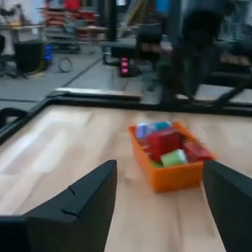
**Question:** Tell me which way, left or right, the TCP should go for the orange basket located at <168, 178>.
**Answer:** Right.

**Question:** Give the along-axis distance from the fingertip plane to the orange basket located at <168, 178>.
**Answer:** Approx. 21 cm.

